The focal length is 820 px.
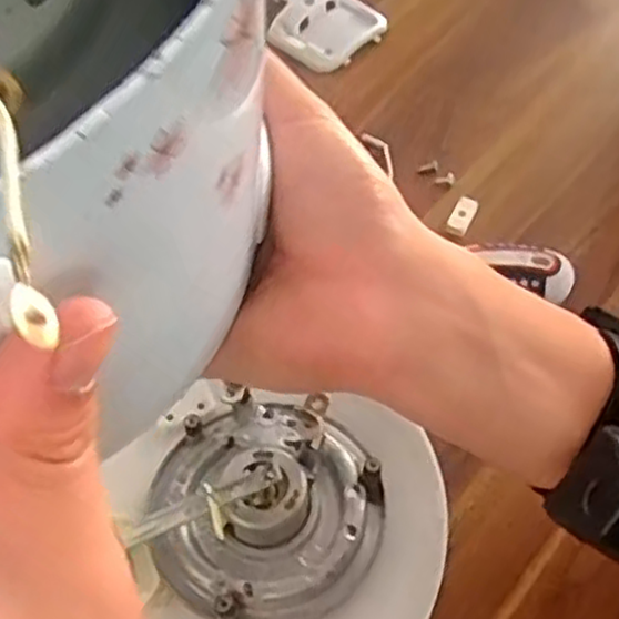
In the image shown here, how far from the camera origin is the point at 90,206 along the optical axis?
0.147m

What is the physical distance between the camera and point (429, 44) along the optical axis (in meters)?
0.588

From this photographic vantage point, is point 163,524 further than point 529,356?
Yes

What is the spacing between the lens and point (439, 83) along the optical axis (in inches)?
22.37

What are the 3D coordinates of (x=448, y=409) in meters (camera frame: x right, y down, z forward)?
(0.045, 0.033, 0.267)

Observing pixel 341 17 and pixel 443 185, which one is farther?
pixel 341 17

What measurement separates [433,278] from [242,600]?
18.0 centimetres

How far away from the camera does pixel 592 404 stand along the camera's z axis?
274 millimetres

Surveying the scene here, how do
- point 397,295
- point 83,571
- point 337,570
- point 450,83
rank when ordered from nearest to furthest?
point 83,571 → point 397,295 → point 337,570 → point 450,83

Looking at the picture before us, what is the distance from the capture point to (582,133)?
0.527 m

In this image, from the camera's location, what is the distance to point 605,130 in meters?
0.527

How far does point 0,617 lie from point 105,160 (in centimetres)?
8.3

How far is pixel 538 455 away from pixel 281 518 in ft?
0.444

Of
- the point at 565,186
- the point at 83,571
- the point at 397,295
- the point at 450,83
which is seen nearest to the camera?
the point at 83,571

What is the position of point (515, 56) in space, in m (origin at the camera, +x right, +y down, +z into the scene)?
(0.148, -0.183, 0.585)

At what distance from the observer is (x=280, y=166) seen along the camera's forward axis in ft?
0.895

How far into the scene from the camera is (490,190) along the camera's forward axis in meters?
0.499

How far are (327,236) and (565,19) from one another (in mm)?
439

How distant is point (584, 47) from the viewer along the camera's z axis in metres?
0.598

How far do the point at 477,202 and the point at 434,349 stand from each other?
0.261m

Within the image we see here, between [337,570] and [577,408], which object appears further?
[337,570]

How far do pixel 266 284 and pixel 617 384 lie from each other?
0.124 m

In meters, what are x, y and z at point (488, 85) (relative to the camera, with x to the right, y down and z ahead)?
(0.126, -0.157, 0.570)
